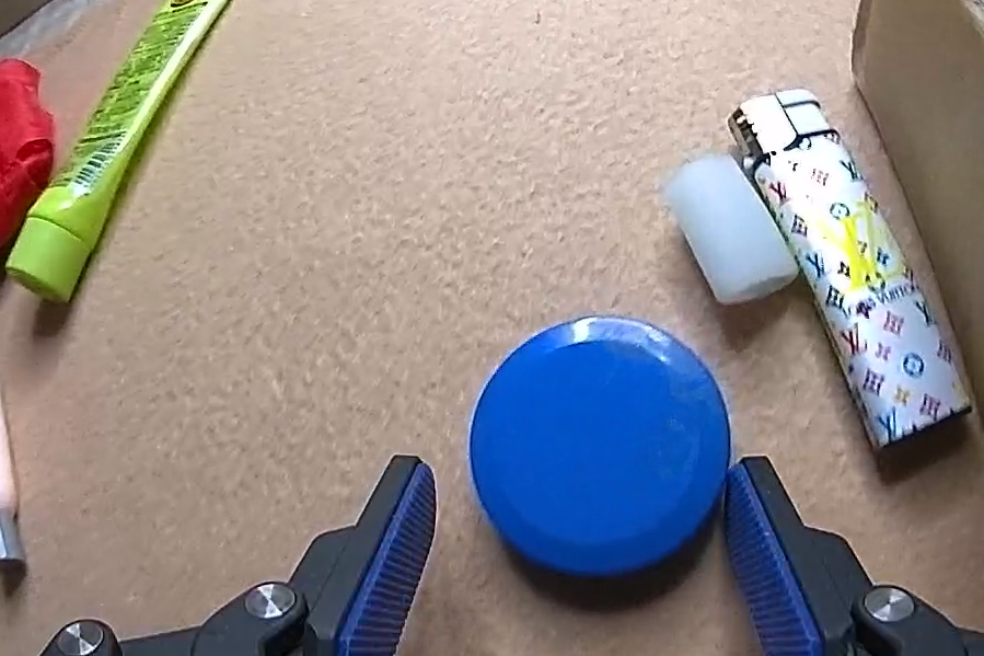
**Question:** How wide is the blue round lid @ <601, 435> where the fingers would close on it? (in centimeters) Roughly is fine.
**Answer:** around 5 centimeters

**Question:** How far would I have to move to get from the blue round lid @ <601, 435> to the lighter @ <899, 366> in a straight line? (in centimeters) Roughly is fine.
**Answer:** around 6 centimeters

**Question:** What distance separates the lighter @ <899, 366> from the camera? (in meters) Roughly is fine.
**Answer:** around 0.12 meters

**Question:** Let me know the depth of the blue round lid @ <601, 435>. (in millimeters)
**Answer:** around 123 millimeters

